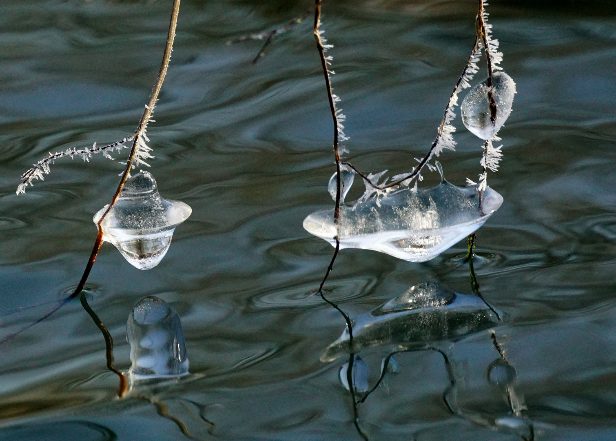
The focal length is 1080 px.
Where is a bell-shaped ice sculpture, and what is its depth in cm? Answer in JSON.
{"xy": [409, 219], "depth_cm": 62.4}
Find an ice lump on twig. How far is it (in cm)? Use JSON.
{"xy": [142, 221], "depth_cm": 64.5}
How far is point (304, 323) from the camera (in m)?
0.64
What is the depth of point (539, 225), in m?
0.73
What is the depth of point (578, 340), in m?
0.61
